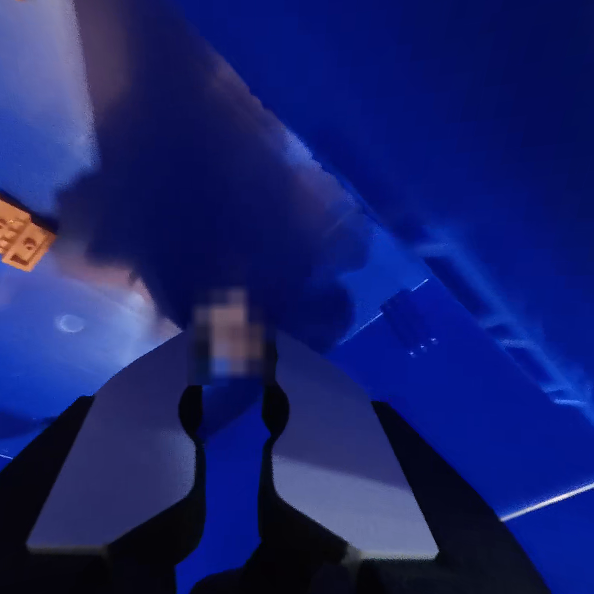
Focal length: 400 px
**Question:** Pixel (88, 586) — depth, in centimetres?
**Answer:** 5.0 cm

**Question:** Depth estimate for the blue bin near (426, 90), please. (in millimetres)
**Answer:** 53 mm

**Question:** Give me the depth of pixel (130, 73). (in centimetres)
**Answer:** 9.2 cm

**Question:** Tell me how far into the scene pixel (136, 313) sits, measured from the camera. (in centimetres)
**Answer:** 12.9 cm

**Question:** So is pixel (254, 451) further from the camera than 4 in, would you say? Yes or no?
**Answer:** yes

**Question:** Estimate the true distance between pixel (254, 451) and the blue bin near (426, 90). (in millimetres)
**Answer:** 146 mm

